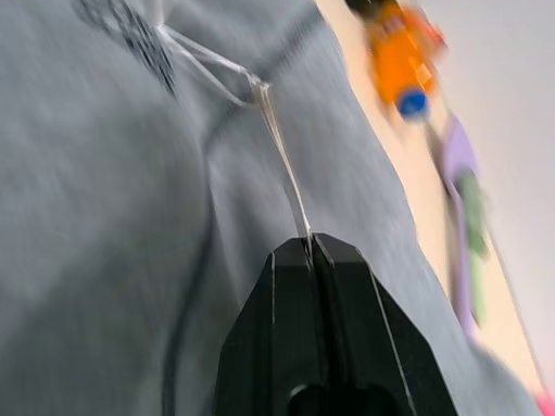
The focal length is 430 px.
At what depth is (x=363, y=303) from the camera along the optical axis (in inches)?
2.72

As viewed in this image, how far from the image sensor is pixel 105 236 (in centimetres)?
9.2

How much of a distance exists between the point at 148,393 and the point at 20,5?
9.5cm

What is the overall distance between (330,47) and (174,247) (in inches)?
3.98

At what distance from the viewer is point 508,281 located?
0.58m

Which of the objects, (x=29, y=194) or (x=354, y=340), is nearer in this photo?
(x=354, y=340)

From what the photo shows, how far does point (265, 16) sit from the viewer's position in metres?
0.16

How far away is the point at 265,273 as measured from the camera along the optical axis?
0.252 feet

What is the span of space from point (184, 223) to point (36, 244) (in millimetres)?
37

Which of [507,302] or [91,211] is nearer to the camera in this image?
[91,211]

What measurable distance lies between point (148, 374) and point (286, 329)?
0.122ft

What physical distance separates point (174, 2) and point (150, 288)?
0.11 metres

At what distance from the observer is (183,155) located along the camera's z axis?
12.2cm

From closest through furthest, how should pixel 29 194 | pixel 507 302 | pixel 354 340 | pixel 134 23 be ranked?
pixel 354 340, pixel 29 194, pixel 134 23, pixel 507 302

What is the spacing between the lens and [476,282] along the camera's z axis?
438 mm

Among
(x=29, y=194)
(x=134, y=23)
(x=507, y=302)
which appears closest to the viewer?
(x=29, y=194)

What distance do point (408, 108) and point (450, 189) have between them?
12.3cm

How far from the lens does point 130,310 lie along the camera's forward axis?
8.8cm

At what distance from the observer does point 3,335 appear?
0.238 feet

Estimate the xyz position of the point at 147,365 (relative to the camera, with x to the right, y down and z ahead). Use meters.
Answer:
(-0.026, 0.032, 0.086)

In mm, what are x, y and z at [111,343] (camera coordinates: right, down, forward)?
(-32, 27, 83)

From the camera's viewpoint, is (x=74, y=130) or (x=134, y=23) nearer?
(x=74, y=130)

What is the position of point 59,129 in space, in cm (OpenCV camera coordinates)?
(-4.9, -1.8, 9.7)
